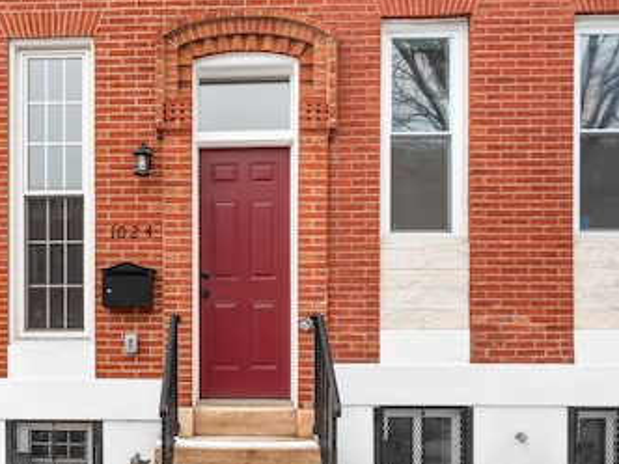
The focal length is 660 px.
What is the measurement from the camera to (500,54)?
5.87 m

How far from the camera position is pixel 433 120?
597 centimetres

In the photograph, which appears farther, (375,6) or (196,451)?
(375,6)

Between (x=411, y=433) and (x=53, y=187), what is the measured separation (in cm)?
370

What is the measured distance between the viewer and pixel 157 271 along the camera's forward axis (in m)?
5.45

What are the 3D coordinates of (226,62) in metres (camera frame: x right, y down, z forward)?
(-0.72, -1.44, 5.61)

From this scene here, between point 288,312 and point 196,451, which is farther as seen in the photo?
point 288,312

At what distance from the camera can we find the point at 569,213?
5.90 metres

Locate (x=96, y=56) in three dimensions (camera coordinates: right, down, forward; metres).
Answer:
(-1.82, -1.50, 5.46)

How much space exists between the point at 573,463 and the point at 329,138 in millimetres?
3331

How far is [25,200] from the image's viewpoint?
5.46 metres

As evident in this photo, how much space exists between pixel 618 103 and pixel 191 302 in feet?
13.1

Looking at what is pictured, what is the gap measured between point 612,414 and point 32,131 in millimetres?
5447

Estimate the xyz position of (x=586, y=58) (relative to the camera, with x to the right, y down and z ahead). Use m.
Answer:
(2.30, -1.46, 6.11)

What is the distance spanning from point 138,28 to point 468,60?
2.80m

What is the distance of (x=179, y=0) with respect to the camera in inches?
217

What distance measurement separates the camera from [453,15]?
5.86 m

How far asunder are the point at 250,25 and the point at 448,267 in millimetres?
2612

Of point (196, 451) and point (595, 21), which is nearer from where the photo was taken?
point (196, 451)

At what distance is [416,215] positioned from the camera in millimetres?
5888

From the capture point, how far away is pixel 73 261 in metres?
5.50
